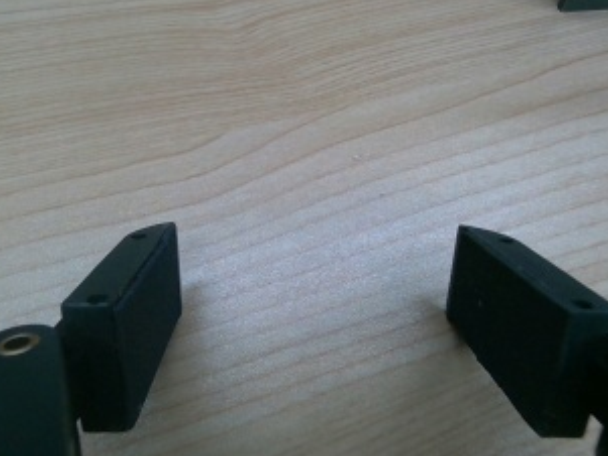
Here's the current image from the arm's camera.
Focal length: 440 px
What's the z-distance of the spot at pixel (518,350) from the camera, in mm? about 77 millimeters
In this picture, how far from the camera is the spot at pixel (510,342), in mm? about 78 millimeters
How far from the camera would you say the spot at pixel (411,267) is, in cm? about 12.1 centimeters
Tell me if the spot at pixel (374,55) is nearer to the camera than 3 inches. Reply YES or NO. NO
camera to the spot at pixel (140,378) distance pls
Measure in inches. about 2.8 inches
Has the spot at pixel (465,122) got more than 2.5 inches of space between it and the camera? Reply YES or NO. YES
